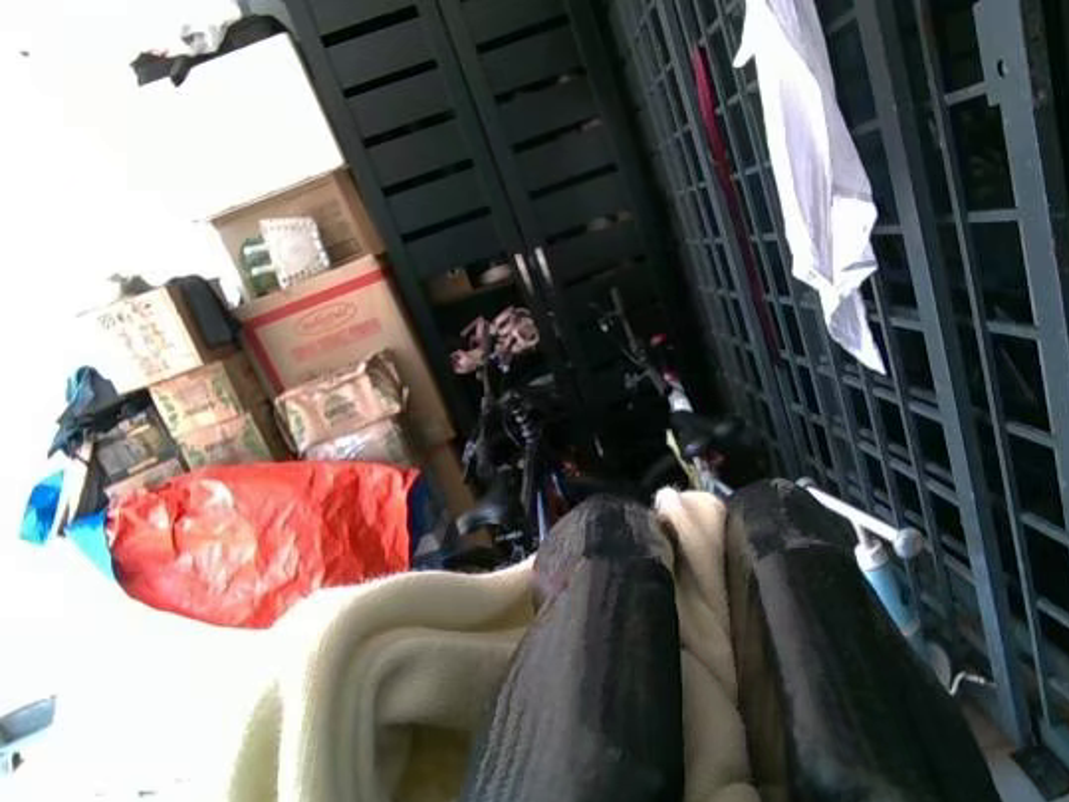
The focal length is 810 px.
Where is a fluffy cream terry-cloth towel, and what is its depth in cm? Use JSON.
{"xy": [350, 759], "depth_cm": 6.8}
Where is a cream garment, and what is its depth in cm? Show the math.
Position in the image: (822, 179)
Opposite edges: (779, 196), (865, 172)
Span in pixels = sqrt((865 - 779)^2 + (196 - 172)^2) = 89 px
Physical span: about 10.7 cm
Depth = focal length * physical span / span in pixels = 810 * 10.7 / 89 = 97.4 cm
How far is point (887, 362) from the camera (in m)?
1.28
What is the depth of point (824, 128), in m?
0.95
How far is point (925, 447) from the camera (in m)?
1.28
